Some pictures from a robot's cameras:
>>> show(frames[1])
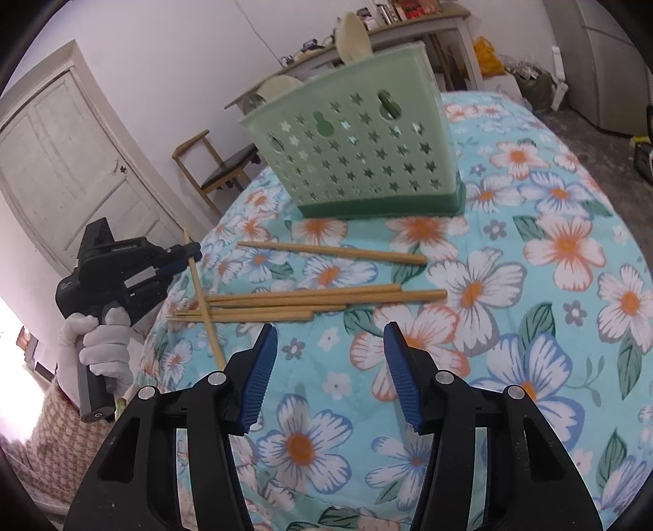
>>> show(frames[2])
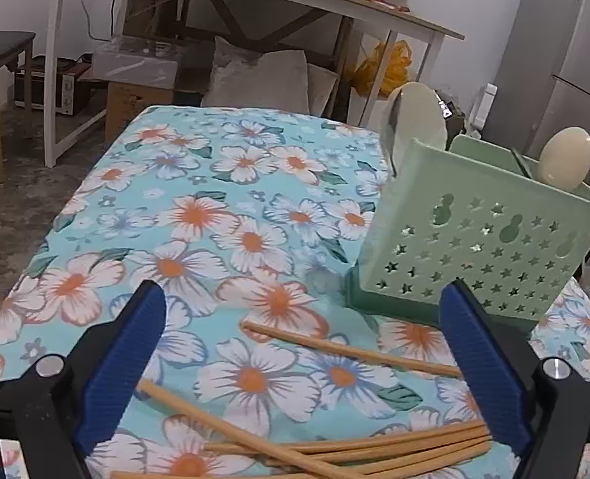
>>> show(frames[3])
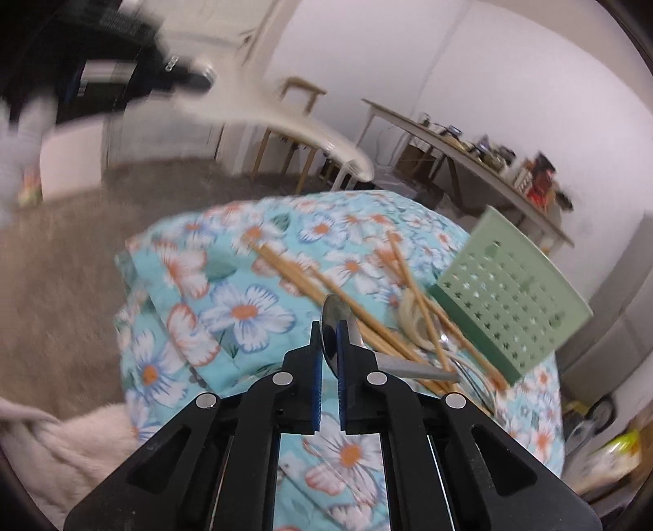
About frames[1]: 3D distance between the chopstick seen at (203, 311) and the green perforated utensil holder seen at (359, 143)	212 mm
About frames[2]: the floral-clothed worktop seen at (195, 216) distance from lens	310 mm
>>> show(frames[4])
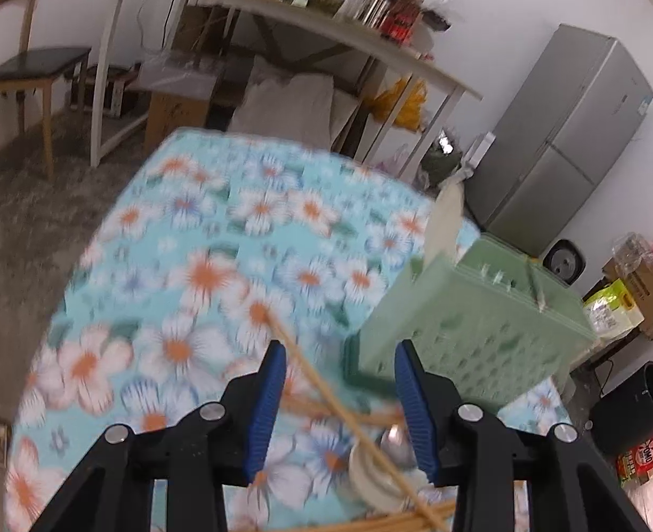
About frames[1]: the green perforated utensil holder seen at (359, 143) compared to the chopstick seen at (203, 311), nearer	The green perforated utensil holder
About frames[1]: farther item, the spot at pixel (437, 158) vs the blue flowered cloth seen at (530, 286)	The spot at pixel (437, 158)
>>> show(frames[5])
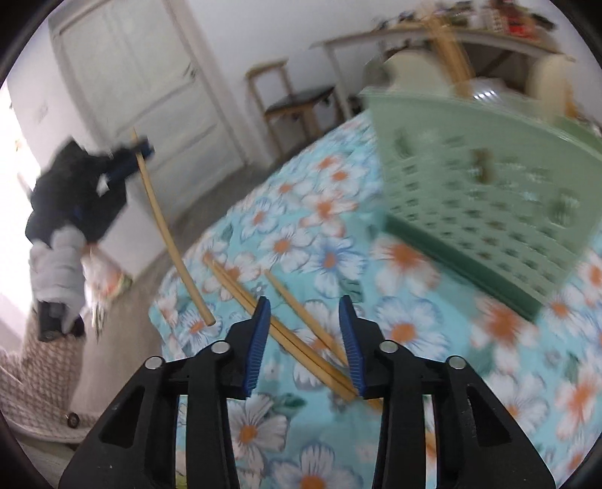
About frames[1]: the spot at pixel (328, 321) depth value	173 mm
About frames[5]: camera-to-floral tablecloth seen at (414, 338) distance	150 mm
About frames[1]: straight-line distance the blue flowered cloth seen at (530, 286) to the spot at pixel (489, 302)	31 mm
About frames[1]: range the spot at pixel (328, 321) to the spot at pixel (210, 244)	257 mm
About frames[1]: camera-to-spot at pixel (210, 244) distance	341 mm
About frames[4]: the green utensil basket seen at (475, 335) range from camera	205 mm
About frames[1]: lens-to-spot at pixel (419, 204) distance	197 mm
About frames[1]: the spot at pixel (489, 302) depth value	128 mm
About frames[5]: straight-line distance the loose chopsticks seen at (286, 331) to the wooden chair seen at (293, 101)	1361 mm
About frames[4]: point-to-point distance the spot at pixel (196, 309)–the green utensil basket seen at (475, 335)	198 mm
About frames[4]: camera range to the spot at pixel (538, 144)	1553 mm
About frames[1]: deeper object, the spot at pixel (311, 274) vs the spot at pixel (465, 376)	The spot at pixel (311, 274)
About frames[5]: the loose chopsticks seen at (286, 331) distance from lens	188 mm
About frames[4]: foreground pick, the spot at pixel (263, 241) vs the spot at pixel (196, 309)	The spot at pixel (196, 309)
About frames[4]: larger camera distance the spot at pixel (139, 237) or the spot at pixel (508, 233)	The spot at pixel (508, 233)
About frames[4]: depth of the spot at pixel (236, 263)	270 mm
